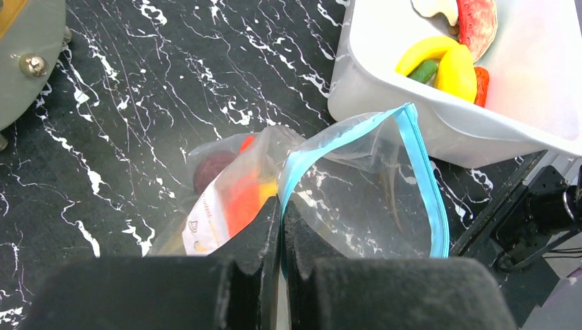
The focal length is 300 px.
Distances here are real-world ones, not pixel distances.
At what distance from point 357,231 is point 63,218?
0.336 m

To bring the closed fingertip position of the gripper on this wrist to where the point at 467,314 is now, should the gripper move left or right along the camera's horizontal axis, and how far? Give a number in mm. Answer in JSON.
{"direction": "right", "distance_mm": 21}

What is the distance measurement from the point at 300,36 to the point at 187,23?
0.558 ft

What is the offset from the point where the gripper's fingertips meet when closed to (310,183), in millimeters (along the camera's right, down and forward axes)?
(35, 2, 241)

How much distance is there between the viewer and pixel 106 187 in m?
0.328

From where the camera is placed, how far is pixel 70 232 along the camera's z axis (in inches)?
12.04

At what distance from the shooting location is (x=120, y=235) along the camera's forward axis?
0.316m

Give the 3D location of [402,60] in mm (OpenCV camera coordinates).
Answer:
(187, -171, 473)

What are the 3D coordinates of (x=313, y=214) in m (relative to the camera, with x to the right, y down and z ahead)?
(0.036, 0.058, 0.374)

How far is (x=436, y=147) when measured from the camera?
383mm

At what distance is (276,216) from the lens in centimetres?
11.6

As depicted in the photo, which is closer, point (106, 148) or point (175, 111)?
point (106, 148)

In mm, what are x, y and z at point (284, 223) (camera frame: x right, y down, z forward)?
(0, 22, 115)

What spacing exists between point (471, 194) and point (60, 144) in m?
0.556

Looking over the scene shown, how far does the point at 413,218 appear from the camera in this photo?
401mm

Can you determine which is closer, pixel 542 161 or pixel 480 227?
pixel 480 227

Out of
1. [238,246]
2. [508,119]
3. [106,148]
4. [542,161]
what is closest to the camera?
[238,246]

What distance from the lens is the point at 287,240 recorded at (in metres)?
0.091

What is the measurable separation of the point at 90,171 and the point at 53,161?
0.040m

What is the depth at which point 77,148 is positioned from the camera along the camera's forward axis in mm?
334

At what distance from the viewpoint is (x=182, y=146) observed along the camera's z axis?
14.35 inches

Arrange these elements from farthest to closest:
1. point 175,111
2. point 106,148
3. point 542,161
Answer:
point 542,161 → point 175,111 → point 106,148

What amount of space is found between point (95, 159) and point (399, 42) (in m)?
0.496

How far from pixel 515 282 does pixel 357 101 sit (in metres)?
0.347

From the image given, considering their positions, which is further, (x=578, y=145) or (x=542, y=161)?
(x=542, y=161)

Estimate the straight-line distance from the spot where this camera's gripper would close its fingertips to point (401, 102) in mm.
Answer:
229

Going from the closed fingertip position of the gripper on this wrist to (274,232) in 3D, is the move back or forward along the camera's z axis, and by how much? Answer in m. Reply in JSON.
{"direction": "back", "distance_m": 0.048}
